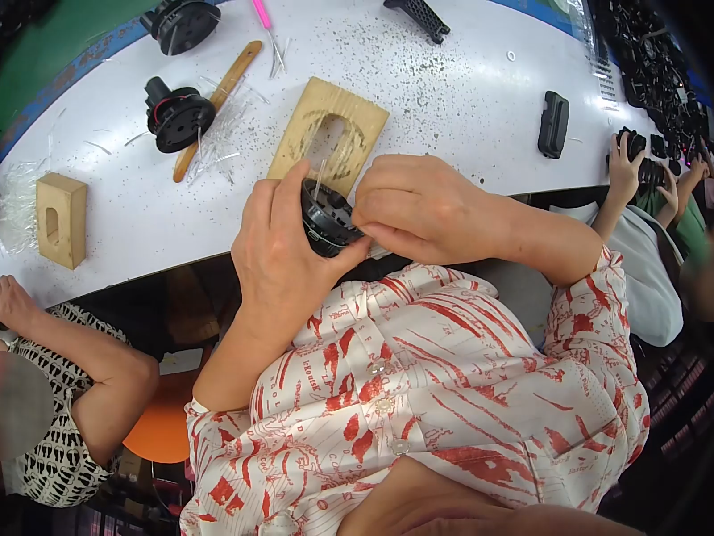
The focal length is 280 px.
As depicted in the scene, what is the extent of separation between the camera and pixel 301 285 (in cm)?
20.2

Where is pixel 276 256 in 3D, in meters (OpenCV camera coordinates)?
(-0.056, -0.008, 0.187)

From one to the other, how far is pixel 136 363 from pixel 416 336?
361 millimetres

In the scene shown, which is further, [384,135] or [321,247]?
[384,135]

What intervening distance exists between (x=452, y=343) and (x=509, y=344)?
0.172 ft

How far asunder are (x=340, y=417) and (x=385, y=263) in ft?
0.552

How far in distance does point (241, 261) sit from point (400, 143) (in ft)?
0.721

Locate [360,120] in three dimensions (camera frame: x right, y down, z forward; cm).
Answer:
(0.7, -14.1, 23.7)

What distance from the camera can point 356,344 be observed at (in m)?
0.205

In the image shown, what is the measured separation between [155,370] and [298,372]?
0.920 feet

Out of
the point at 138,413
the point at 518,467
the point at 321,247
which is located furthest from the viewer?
the point at 138,413

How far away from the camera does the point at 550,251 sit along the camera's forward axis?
0.716 ft

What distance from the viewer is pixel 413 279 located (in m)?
0.270

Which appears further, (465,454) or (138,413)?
(138,413)

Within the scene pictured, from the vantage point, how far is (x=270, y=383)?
20.4 centimetres

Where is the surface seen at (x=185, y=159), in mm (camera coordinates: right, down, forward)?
(-185, -122, 242)

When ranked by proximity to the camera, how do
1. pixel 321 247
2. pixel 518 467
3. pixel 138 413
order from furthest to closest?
1. pixel 138 413
2. pixel 321 247
3. pixel 518 467

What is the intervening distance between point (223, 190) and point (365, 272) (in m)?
0.184

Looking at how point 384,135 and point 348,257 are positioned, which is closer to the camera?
point 348,257

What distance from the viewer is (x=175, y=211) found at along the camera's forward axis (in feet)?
0.899

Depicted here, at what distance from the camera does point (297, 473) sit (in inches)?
5.58

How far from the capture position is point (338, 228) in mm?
201

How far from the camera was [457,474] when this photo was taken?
12.2 cm
